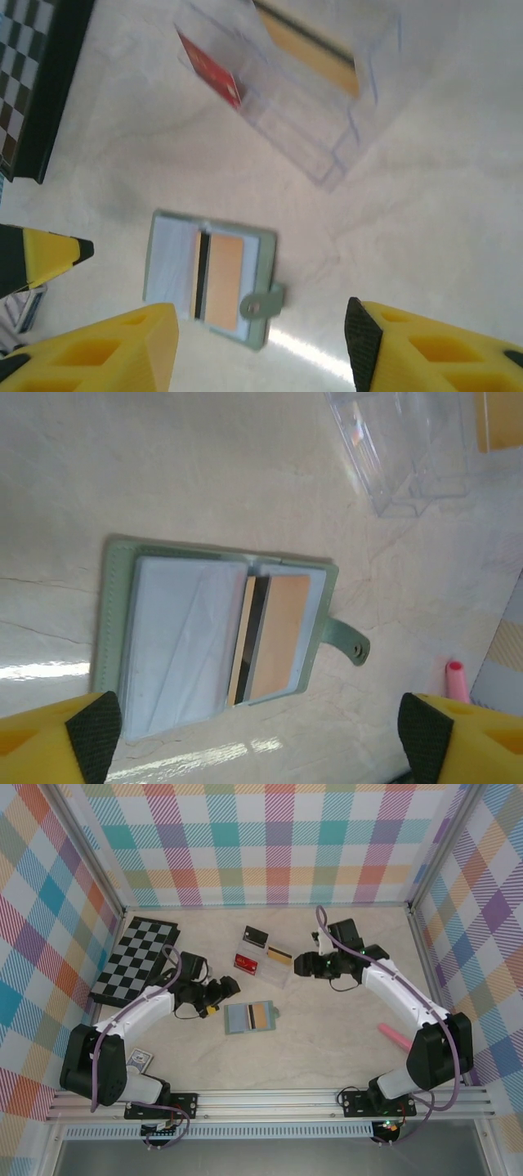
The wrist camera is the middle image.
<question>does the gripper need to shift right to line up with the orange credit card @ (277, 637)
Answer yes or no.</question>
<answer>Yes.</answer>
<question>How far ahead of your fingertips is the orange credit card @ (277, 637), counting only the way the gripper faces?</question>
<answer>About 11.0 centimetres along the axis.</answer>
